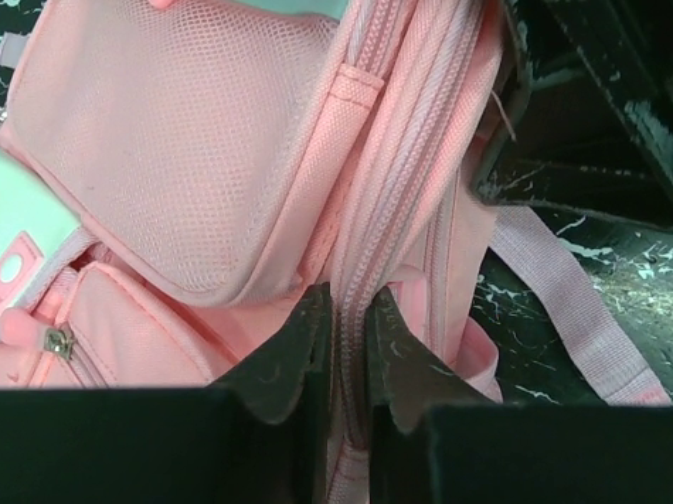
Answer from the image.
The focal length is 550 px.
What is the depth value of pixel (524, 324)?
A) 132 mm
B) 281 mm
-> B)
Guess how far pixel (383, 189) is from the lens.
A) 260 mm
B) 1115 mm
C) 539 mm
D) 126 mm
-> D)
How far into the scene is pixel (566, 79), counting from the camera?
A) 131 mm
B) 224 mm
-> A)
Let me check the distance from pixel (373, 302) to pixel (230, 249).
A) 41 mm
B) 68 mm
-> A)
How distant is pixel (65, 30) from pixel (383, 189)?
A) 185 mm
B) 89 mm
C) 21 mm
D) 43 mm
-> A)
